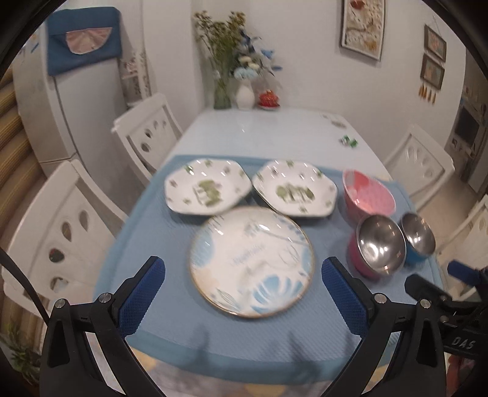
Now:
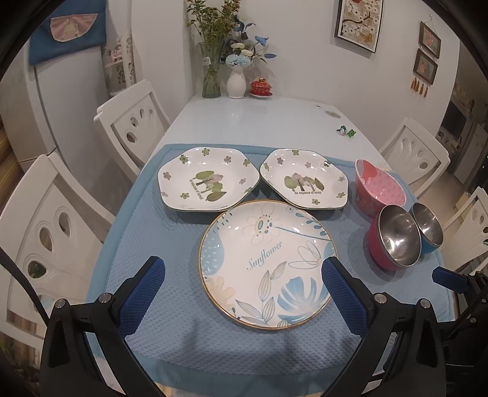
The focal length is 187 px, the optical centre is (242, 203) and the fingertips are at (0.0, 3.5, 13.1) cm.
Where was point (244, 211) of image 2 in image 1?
[234, 216]
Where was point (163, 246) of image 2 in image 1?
[165, 243]
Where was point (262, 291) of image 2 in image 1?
[241, 284]
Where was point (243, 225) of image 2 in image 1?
[232, 228]
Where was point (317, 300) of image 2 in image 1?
[288, 296]
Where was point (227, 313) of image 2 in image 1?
[207, 298]
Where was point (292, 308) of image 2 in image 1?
[265, 302]
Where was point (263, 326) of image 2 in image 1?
[237, 313]
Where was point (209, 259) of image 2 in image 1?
[200, 254]
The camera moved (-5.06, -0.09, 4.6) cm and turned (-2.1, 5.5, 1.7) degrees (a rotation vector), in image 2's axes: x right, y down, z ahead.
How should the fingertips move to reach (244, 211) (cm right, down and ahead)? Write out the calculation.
Same point in image 1: (234, 216)
Lens distortion: small
With the camera's turn undone = (234, 216) rotated by (2.1, -5.5, -1.7) degrees = (216, 210)
Shift in x = 216 - 244 = -28 px
Pixels from centre = 216 - 242 = -26 px
Depth = (focal length * move right - pixels from centre * move ahead) / shift = (187 * (-5.06) - (-26) * 4.6) / (-28) = (-946.22 - (-119.6)) / (-28) = -826.62 / (-28) = 29.5 cm
Right of the camera: about 0.4 cm
Down from the camera: about 1.1 cm
Offset = (right, down, depth) - fingertips = (0.4, 1.1, 29.5) - (0.0, 3.5, 13.1) = (0.4, -2.4, 16.4) cm
Would the fingertips close on that exact spot? no
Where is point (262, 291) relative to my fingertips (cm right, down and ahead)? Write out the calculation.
Same point in image 1: (241, 284)
Lens distortion: small
With the camera's turn undone = (241, 284) rotated by (2.1, -5.5, -1.7) degrees = (225, 277)
Shift in x = 225 - 262 = -37 px
Pixels from centre = 225 - 242 = -17 px
Depth = (focal length * move right - pixels from centre * move ahead) / shift = (187 * (-5.06) - (-17) * 4.6) / (-37) = (-946.22 - (-78.2)) / (-37) = -868.02 / (-37) = 23.5 cm
Right of the camera: about 2.7 cm
Down from the camera: about 11.9 cm
Offset = (right, down, depth) - fingertips = (2.7, 11.9, 23.5) - (0.0, 3.5, 13.1) = (2.7, 8.4, 10.4) cm
Would the fingertips close on that exact spot? no
